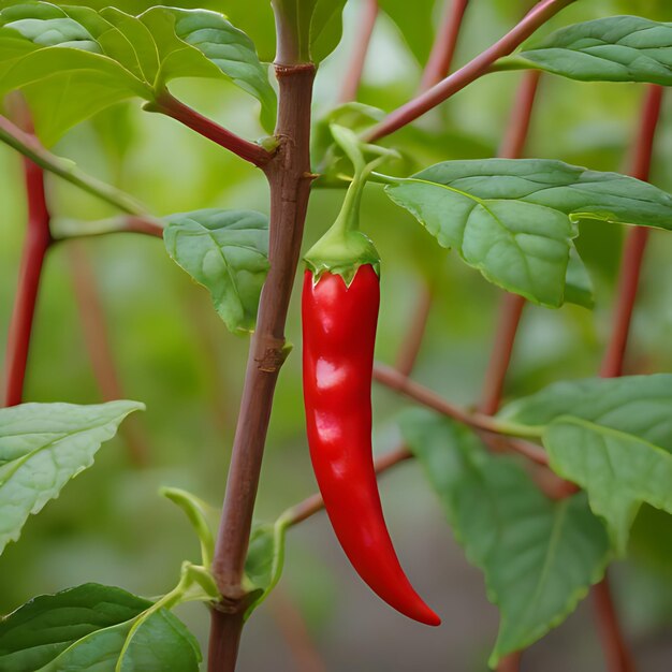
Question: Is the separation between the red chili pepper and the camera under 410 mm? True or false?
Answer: true

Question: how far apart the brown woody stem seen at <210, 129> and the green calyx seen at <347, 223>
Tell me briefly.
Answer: Looks like 37 mm.

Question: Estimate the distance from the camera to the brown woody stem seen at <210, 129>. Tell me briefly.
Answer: Its depth is about 294 mm.

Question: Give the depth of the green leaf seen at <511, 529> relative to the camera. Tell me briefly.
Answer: Its depth is about 395 mm.

